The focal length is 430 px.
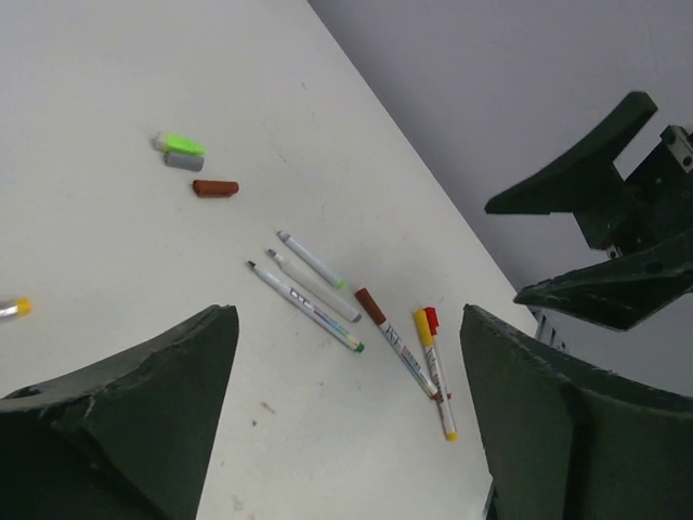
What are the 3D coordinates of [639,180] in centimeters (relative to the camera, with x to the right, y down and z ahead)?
(20.4, -5.9, 29.4)

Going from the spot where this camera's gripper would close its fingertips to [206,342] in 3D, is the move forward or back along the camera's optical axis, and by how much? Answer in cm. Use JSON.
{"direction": "back", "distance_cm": 3.2}

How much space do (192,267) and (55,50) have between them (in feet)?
0.68

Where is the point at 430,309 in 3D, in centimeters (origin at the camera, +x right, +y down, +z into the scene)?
(9.7, 5.2, 49.5)

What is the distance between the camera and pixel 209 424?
0.12 meters

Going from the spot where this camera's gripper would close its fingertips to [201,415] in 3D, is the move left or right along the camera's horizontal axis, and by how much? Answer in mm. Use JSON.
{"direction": "left", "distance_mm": 39}

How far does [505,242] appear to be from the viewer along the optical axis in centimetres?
71.3

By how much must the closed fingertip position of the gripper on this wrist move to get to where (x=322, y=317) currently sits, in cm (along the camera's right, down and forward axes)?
(-2.3, 3.0, 23.5)

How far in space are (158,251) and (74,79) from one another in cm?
16.0

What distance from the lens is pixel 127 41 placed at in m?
0.39

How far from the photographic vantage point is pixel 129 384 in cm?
8.0

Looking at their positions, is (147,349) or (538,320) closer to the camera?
(147,349)

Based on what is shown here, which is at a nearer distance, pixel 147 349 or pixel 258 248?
pixel 147 349

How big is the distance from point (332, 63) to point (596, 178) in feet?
1.49

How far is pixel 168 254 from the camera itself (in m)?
0.32

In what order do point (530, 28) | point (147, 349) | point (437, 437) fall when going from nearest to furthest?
point (147, 349) → point (437, 437) → point (530, 28)

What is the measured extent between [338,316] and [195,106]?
247 millimetres

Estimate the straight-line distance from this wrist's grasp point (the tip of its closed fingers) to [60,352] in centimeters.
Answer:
20.0

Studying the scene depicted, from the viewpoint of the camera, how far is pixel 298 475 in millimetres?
312

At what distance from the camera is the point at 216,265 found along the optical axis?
13.63 inches

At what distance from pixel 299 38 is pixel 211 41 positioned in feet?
0.57

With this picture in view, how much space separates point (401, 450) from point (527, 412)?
1.078 ft

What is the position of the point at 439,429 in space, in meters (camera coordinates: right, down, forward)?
(0.094, 0.169, 0.432)

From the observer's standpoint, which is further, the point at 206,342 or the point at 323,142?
the point at 323,142

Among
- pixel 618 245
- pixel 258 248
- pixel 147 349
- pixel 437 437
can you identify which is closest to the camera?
pixel 147 349

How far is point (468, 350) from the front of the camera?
0.14 meters

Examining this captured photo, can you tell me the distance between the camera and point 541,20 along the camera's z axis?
564 mm
